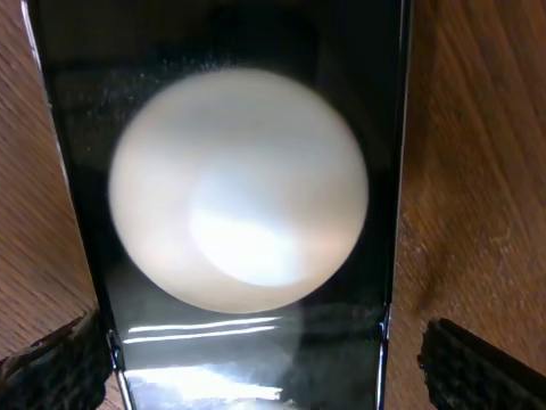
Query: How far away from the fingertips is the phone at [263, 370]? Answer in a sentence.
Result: The Euclidean distance from the gripper fingertips to the phone at [263, 370] is 1.2 cm.
